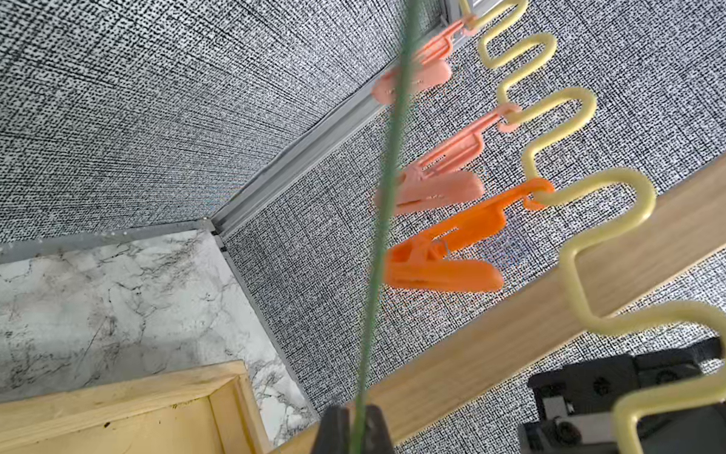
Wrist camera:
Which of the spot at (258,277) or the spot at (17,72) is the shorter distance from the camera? spot at (17,72)
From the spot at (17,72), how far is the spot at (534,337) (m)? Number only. 0.393
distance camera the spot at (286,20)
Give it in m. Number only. 0.360
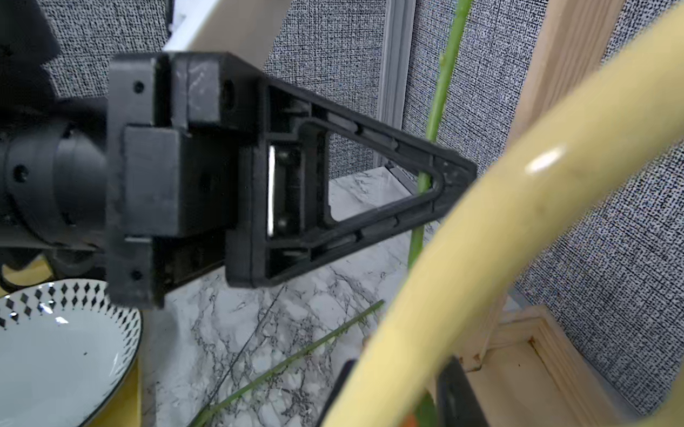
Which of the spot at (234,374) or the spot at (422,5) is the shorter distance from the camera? spot at (234,374)
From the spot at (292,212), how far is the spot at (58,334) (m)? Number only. 0.480
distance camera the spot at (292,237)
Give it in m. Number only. 0.132
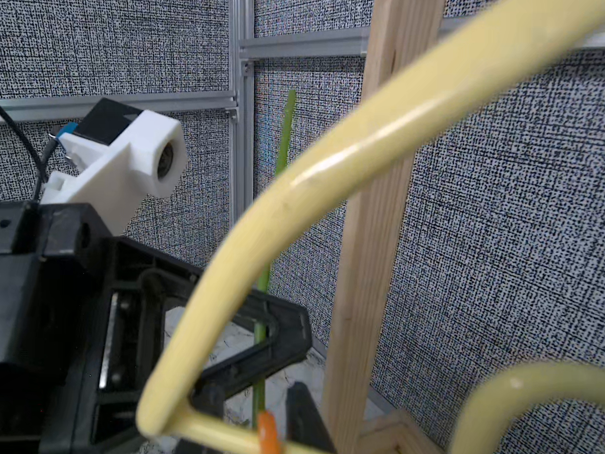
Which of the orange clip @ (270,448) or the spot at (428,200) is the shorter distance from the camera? orange clip @ (270,448)
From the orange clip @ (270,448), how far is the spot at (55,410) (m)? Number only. 0.075
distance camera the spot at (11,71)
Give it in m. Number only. 0.426
